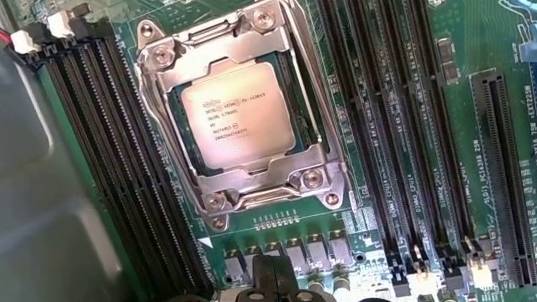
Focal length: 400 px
**To pick up the cpu at pixel (x=235, y=115), how wide is it across (inches)? Number only.**
1.7

**What's the distance to the green motherboard at pixel (x=482, y=26) from the camera position (inches)? Number only.**
5.7

**camera to the cpu at pixel (x=235, y=115) distance pls
(in inches) Number only.**
6.6

